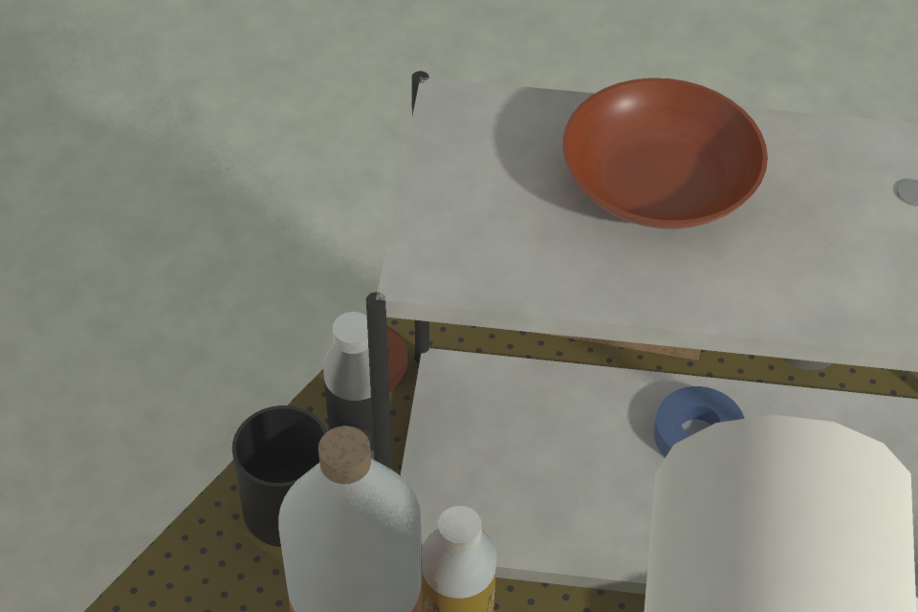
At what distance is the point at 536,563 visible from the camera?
1.206 metres

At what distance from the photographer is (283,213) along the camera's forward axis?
2.312m

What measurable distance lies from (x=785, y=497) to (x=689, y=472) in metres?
0.041

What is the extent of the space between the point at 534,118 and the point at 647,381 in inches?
12.87

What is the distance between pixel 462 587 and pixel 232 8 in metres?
1.687

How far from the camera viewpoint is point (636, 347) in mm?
1353

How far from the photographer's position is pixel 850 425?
1291 millimetres

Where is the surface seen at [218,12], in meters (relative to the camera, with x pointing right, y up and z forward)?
(-0.394, 0.480, 2.589)

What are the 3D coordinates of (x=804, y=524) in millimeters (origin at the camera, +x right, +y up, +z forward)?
(119, -75, 545)

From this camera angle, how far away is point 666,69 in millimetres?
2518

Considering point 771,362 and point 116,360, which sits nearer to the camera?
point 771,362

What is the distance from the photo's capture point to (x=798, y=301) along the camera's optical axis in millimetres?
974

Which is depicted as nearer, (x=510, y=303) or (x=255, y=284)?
(x=510, y=303)

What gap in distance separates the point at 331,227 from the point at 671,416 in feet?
3.626

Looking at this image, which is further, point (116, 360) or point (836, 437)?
point (116, 360)

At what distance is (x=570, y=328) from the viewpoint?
96.9cm

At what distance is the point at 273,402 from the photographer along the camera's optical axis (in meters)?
2.099
